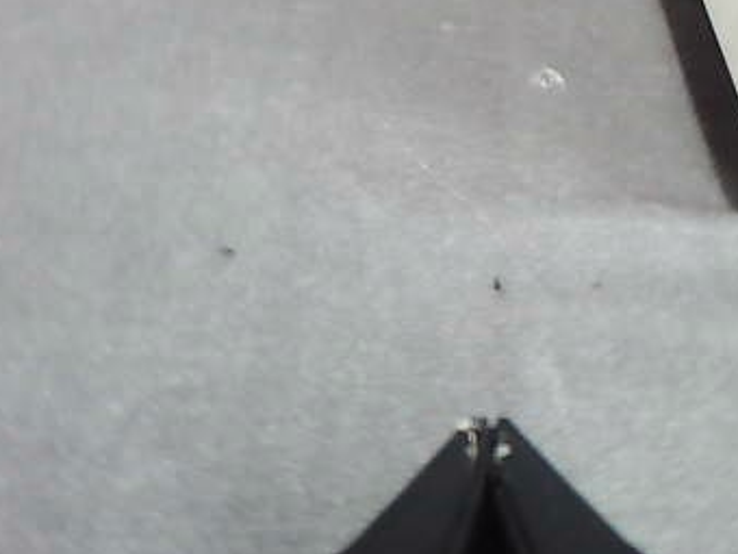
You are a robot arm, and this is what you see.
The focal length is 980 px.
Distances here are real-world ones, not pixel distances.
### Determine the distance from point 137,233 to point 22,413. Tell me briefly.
Going straight from point 137,233 to point 22,413 covers 0.060m.

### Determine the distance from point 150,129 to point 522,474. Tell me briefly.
Going straight from point 150,129 to point 522,474 covers 0.217m.

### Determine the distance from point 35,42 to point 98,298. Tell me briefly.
Going straight from point 35,42 to point 98,298 covers 0.118m.

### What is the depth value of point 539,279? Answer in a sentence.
Seen from the camera, point 539,279 lies at a depth of 0.268m.

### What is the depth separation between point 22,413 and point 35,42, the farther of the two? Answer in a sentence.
The depth of point 35,42 minus the depth of point 22,413 comes out to 0.102m.

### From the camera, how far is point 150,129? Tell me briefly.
From the lens, point 150,129 is about 0.300m away.

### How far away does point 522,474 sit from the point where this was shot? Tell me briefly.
The depth of point 522,474 is 0.110m.

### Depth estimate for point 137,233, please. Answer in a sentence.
The distance from the camera to point 137,233 comes out to 0.267m.

